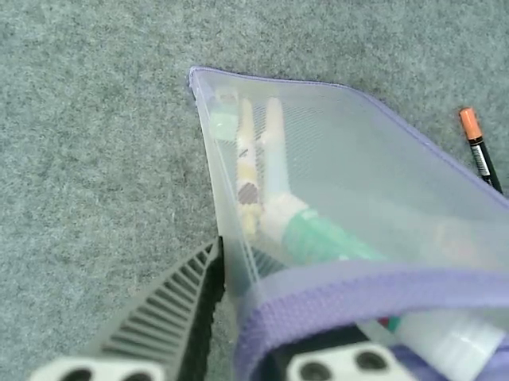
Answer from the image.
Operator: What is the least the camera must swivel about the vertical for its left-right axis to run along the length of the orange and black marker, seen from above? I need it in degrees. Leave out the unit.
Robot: 65
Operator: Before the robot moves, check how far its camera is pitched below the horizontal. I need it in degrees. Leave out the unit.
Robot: 76
